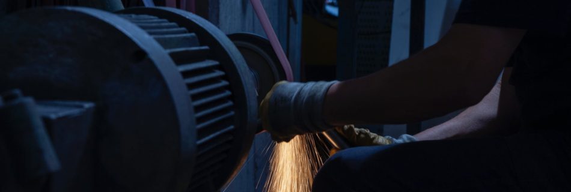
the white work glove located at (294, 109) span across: 0.12 m
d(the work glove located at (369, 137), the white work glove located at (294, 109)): 0.50 m
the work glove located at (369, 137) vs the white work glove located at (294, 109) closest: The white work glove
